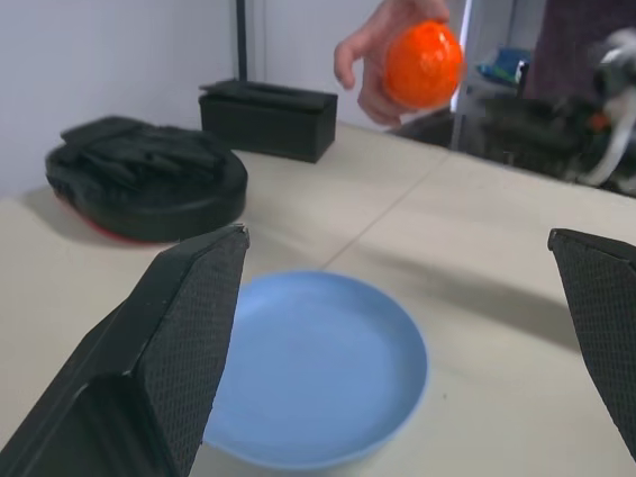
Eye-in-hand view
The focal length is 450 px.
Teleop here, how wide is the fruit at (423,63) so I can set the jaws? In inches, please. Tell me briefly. The width of the fruit at (423,63) is 2.5in.
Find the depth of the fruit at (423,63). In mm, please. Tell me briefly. The z-distance from the camera to the fruit at (423,63) is 353mm.
